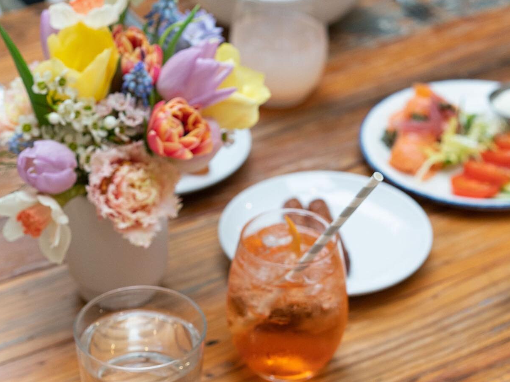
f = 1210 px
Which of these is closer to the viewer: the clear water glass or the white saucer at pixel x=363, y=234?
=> The clear water glass
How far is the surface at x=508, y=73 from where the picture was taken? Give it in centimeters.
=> About 120.7 cm
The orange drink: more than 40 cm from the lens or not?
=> Yes
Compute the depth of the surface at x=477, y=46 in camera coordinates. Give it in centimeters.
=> About 124.8 cm
